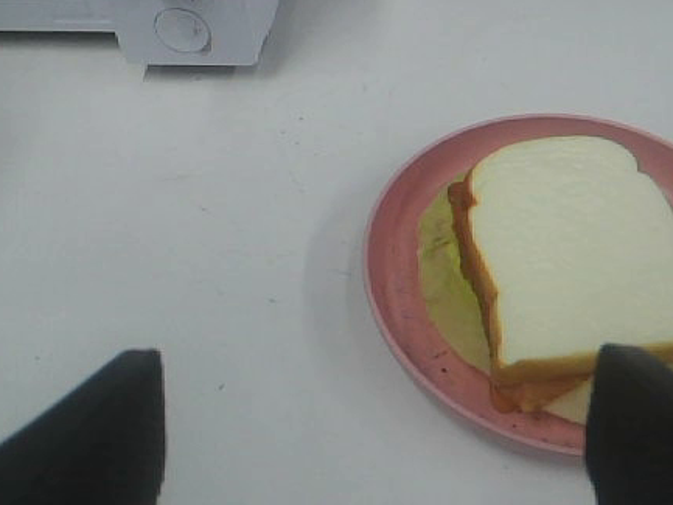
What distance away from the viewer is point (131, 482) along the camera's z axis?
108mm

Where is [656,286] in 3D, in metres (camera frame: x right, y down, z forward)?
(0.149, 0.016, 0.357)

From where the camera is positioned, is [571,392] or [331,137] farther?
[331,137]

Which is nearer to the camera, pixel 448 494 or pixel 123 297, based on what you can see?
pixel 448 494

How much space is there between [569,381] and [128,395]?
0.29 metres

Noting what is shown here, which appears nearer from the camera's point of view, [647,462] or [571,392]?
[647,462]

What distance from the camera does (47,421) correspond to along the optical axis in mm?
96

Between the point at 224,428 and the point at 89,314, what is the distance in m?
0.11

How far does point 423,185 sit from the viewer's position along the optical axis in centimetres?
44.4

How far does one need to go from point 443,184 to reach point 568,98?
12.9 cm

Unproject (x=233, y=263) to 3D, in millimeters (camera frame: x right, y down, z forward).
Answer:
(-58, 6, 448)

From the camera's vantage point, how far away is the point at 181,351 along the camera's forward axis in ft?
1.37

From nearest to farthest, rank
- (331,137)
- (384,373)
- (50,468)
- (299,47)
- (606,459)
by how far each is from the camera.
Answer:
(50,468) → (606,459) → (384,373) → (331,137) → (299,47)

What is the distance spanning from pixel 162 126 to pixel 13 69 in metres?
0.14

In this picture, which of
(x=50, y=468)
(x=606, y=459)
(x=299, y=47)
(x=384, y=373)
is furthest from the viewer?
(x=299, y=47)

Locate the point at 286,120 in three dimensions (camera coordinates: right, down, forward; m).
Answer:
(-0.033, -0.088, 0.517)

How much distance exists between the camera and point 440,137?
1.626 ft

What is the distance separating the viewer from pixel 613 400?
109mm

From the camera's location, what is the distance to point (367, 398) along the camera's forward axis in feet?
1.28

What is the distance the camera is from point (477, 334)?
37.9 centimetres

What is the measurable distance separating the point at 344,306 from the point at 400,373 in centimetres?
5.0

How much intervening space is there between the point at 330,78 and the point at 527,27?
15.3cm

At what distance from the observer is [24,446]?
3.55 inches
